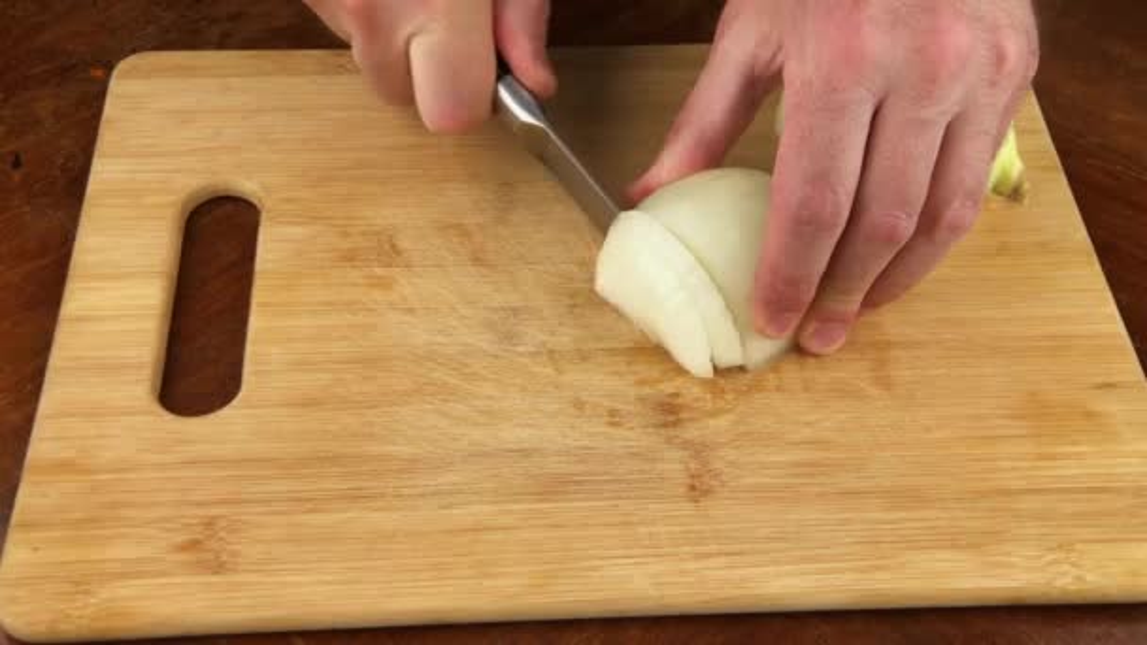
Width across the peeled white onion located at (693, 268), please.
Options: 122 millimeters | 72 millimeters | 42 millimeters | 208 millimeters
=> 72 millimeters
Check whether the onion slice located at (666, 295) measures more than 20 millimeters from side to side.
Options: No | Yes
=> Yes
